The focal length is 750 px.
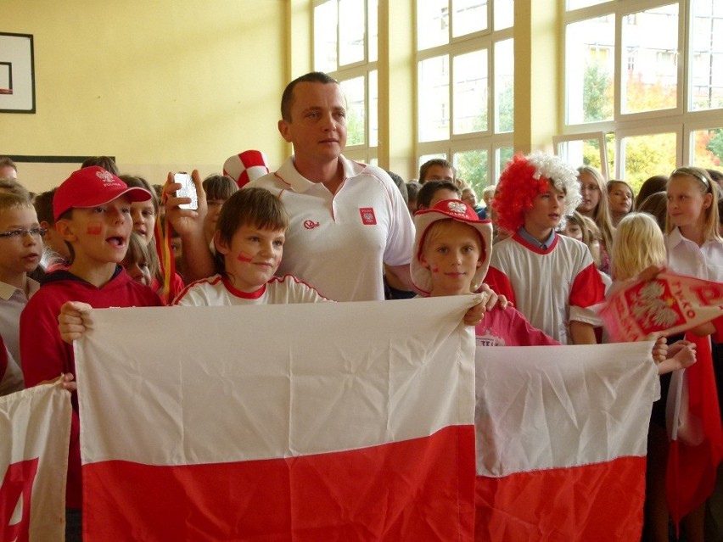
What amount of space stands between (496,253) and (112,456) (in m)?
1.57

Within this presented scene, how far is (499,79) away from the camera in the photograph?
9.84 metres

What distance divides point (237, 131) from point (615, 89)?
6.90 metres

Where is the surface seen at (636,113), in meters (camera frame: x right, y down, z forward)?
(2.95, -1.70, 8.09)

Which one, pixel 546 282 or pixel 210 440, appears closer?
pixel 210 440

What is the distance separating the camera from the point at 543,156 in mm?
3205

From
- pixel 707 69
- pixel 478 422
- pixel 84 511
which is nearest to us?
pixel 84 511

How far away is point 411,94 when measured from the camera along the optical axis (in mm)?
11273

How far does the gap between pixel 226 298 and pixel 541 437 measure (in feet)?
3.42

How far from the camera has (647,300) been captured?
7.59ft

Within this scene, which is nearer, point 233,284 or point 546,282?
point 233,284

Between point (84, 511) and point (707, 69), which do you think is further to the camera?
point (707, 69)

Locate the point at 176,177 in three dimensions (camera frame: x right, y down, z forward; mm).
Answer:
(-572, -288, 2322)

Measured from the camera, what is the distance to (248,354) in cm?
200

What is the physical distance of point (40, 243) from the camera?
8.38 feet

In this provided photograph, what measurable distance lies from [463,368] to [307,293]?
518 millimetres

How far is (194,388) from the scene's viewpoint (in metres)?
1.97

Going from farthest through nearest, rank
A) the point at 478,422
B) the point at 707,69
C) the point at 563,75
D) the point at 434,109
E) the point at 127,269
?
the point at 434,109 → the point at 563,75 → the point at 707,69 → the point at 127,269 → the point at 478,422

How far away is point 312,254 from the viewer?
7.82 feet

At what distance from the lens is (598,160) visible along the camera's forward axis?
8.46m

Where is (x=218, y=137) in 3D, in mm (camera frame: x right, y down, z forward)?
(-2463, -2294, 12953)

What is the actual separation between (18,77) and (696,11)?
932 centimetres

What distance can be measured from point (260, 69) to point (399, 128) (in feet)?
11.2
